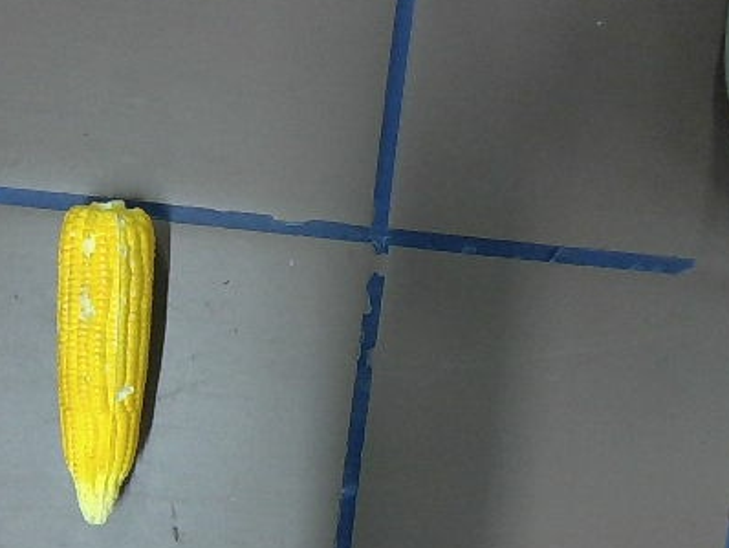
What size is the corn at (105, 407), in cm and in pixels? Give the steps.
True size ≈ 18.7 cm
Opposite edges: (105, 204), (105, 521)
Size in the image = 521 - 204 = 317 px
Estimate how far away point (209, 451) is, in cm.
51.4
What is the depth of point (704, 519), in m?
0.519
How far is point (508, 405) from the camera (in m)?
0.508
